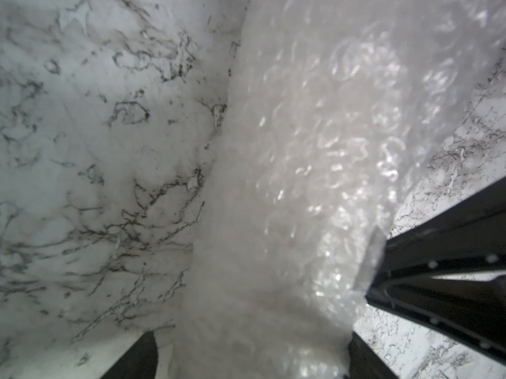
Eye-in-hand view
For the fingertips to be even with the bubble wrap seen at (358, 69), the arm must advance 1.4 cm.
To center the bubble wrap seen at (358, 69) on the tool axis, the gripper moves 3.3 cm to the right and 9.0 cm up.
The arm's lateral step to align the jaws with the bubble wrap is 3.3 cm to the right.
